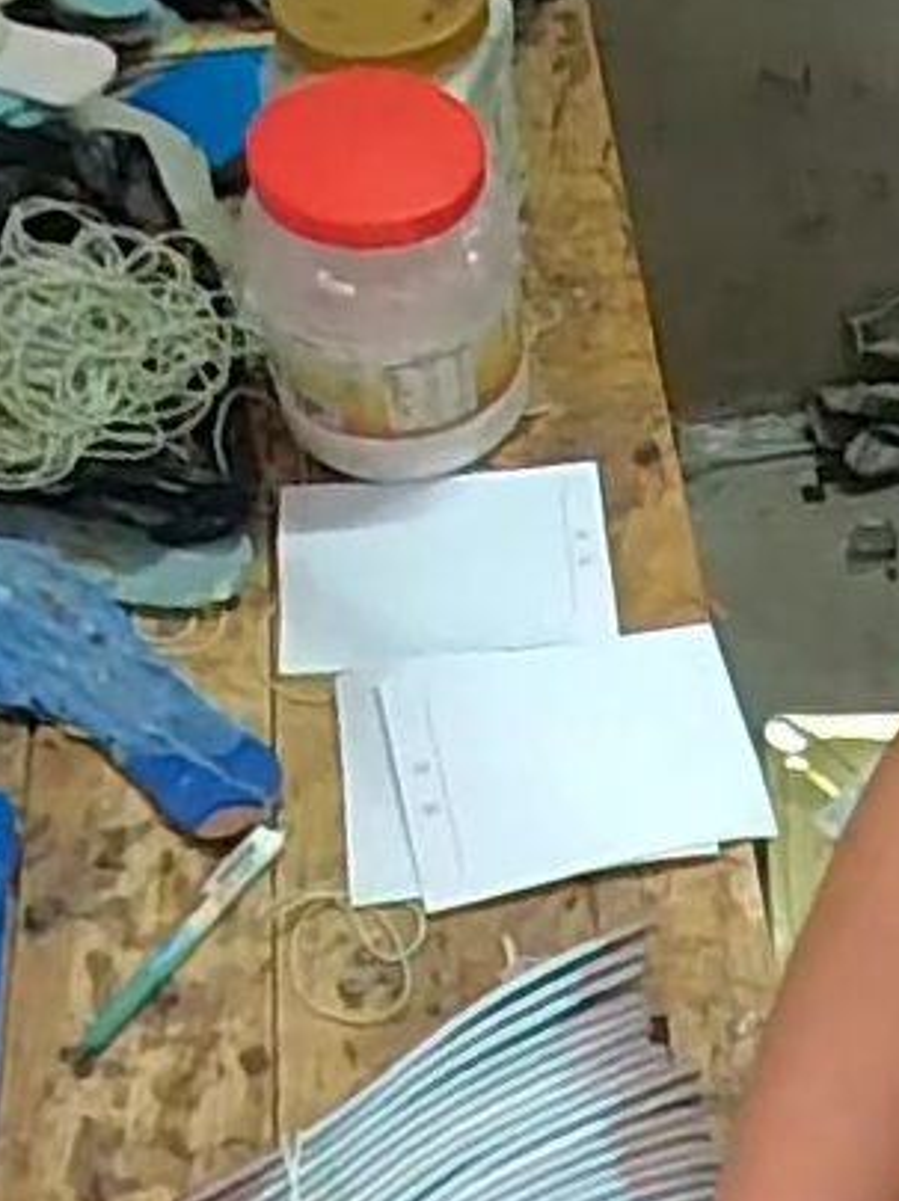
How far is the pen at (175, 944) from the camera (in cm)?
78.0
